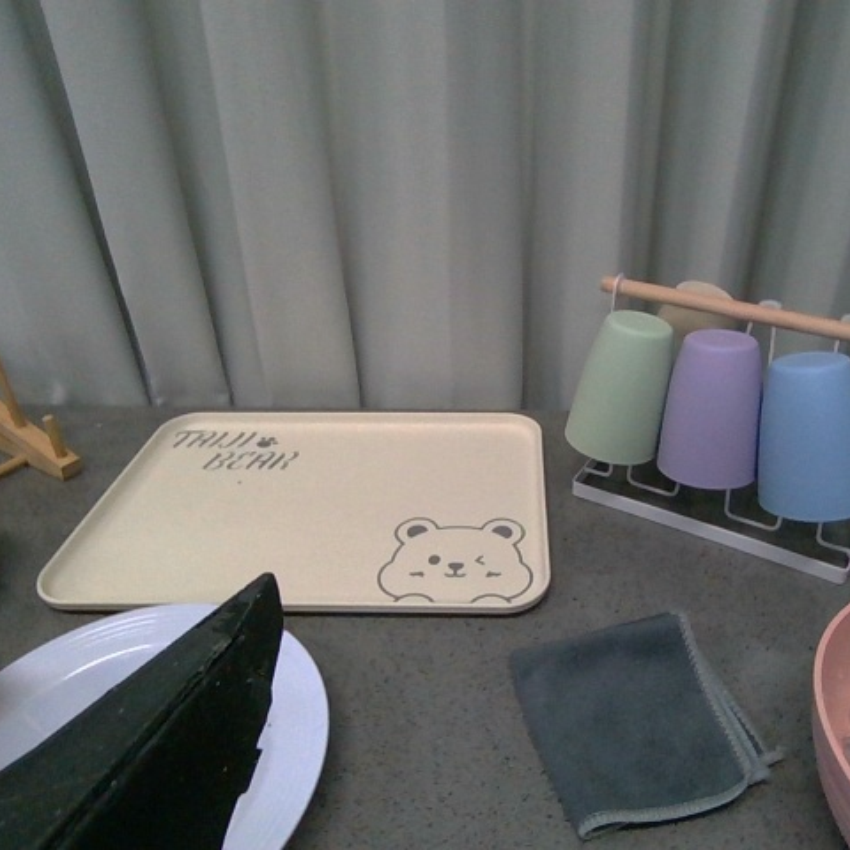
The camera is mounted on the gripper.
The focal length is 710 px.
**Question:** gripper pushed 39 cm where it points... still short of the plate at pixel (22, 707)? Answer yes or no.
**Answer:** no

**Question:** gripper pushed 42 cm where it points... still short of the grey cloth at pixel (643, 739)? Answer yes or no.
**Answer:** no

**Question:** Tell me which way, left or right, the TCP should go for the plate at pixel (22, 707).
**Answer:** left

**Question:** What side-to-side motion aligns the claw with the grey cloth at pixel (643, 739)?
**Answer:** 7.4 cm to the right

